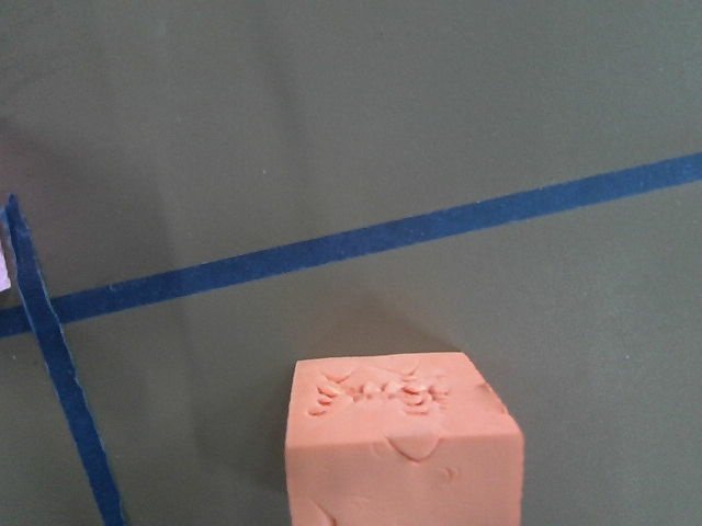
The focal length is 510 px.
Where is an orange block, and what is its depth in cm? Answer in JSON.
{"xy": [400, 438], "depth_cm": 13.0}
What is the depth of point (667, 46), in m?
0.172
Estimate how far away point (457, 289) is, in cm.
18.4
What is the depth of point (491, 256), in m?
0.182
